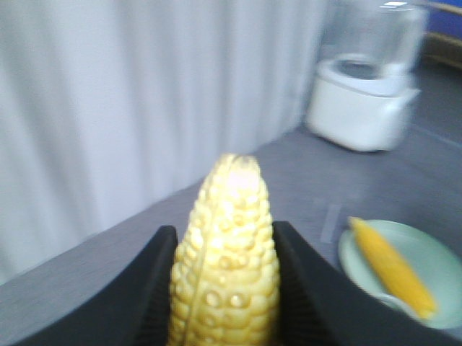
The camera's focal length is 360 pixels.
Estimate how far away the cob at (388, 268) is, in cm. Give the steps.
Physical span ≈ 5.1 cm
Opposite edges: (378, 277), (403, 257)
Span in pixels = sqrt((403 - 378)^2 + (277 - 257)^2) = 32 px
Distance = focal length * physical span / span in pixels = 360 * 5.1 / 32 = 57.4 cm
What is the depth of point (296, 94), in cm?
89.2
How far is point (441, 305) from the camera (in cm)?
55.8
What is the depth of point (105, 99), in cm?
51.8
